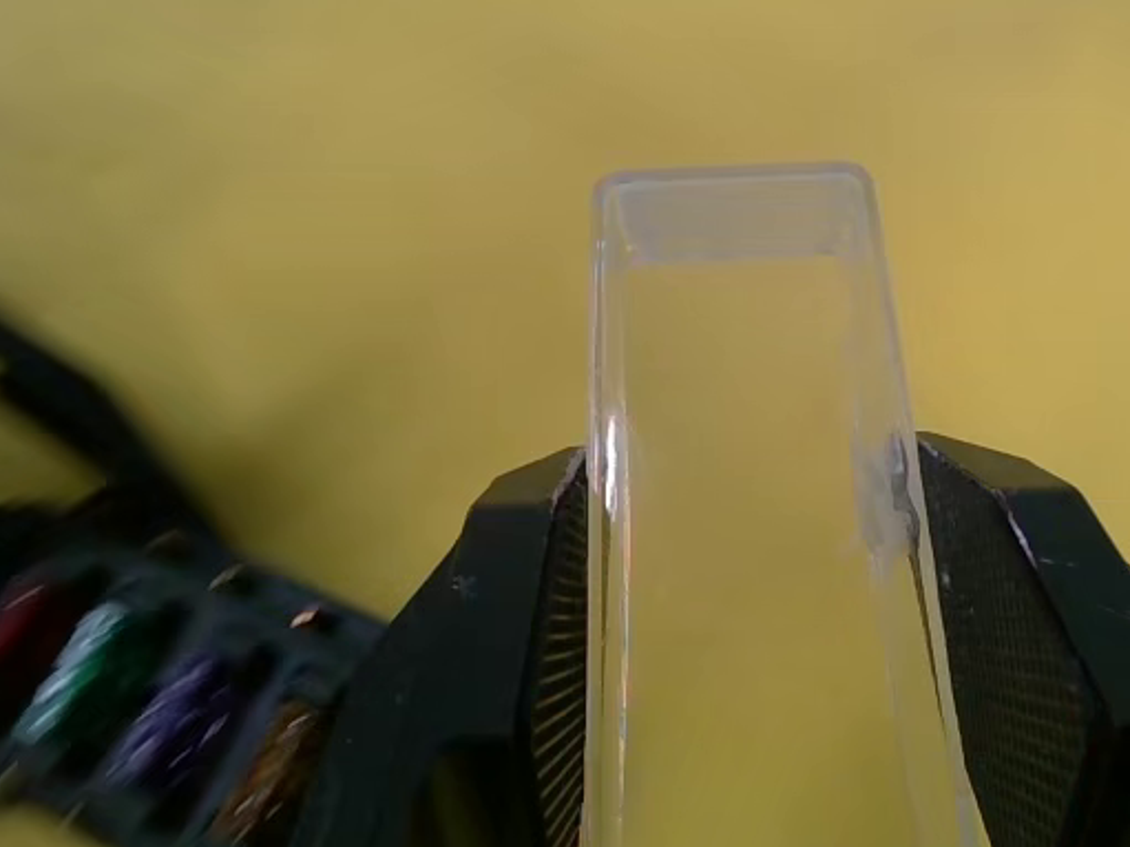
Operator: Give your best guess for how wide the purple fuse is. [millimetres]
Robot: The purple fuse is roughly 13 millimetres across.
